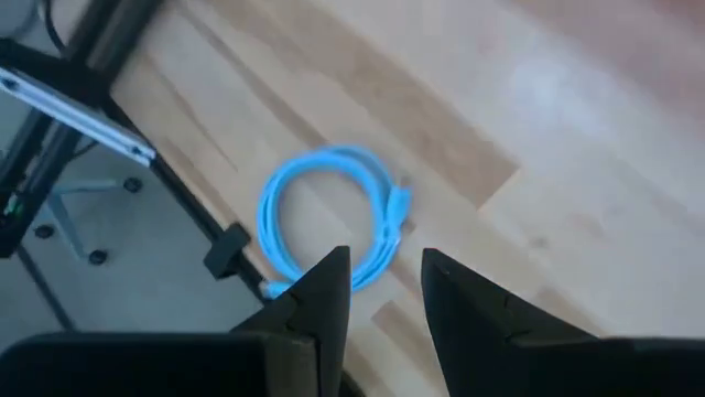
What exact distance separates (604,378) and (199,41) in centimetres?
43.7

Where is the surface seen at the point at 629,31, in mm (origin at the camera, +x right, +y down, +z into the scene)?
(195, -119, 250)

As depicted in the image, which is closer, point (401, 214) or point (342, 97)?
point (401, 214)

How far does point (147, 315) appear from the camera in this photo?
5.194ft

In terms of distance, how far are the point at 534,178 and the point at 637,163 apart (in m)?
0.07

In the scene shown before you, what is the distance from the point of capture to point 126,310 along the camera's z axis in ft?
5.35

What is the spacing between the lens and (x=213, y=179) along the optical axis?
0.38m

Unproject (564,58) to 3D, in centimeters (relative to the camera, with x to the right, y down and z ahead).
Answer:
(15.7, -10.5, 26.4)

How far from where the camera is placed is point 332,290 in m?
0.07

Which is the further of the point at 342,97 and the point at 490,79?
the point at 342,97

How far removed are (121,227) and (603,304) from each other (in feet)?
6.10

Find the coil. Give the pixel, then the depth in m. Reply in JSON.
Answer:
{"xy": [328, 225], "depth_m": 0.332}

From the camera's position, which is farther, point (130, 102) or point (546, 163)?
point (130, 102)

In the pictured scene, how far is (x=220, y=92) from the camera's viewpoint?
37.3 centimetres

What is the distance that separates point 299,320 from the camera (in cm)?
6.2

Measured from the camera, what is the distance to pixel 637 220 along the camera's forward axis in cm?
24.9

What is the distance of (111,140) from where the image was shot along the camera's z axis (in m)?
0.39

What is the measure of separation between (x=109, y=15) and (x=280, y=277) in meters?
0.36
